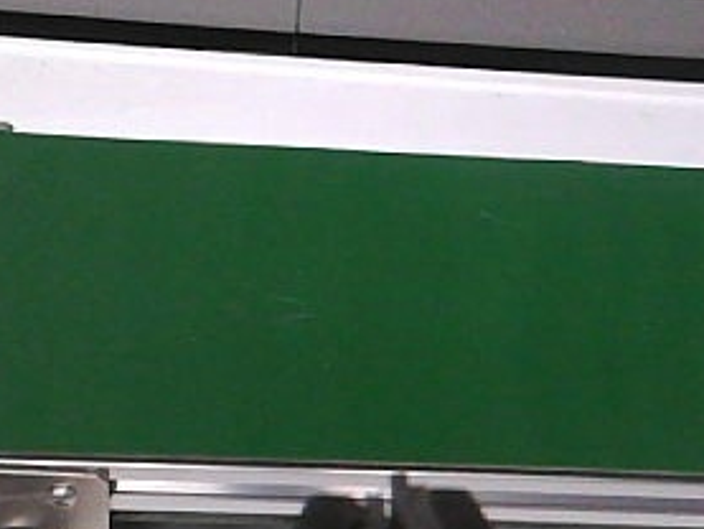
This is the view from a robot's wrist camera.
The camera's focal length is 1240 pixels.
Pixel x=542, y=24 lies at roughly 63.5 cm from the camera.
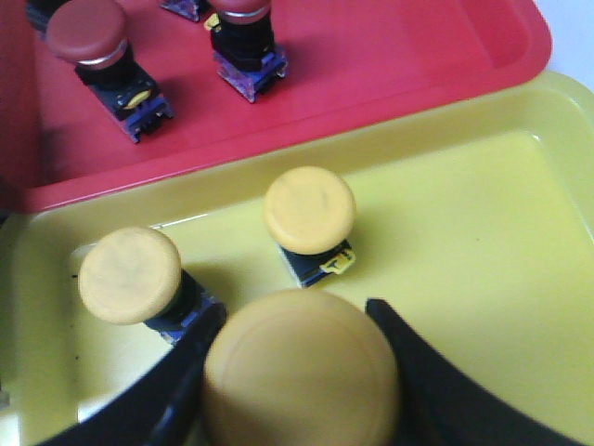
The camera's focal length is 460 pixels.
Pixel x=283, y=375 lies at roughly 8.2 cm from the camera.
